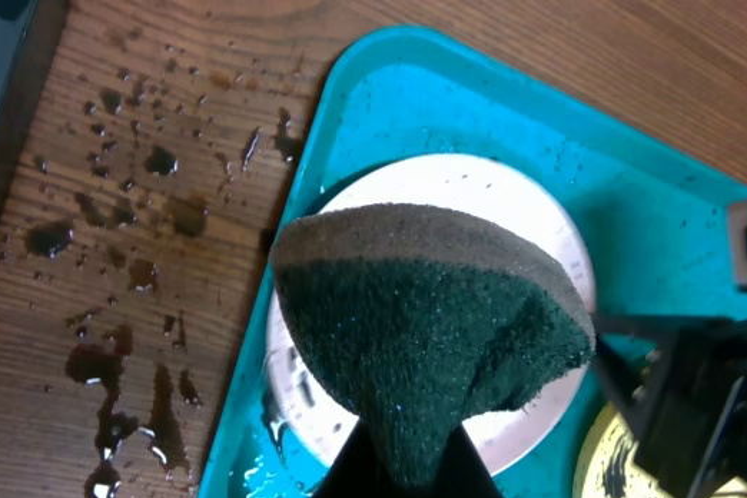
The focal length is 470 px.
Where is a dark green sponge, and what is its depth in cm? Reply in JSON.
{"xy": [435, 312], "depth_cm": 6.9}
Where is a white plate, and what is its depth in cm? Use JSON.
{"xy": [470, 185], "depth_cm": 25.9}
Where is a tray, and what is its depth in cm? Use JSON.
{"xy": [422, 98], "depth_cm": 25.3}
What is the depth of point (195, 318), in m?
0.234
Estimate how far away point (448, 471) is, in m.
0.064
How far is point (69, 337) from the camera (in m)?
0.217
